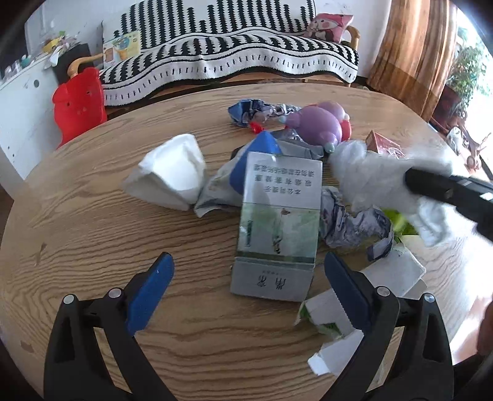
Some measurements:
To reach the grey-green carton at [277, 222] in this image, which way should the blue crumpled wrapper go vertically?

Down.

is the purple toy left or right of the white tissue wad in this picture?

Right.

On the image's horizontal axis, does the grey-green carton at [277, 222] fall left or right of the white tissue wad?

Right.

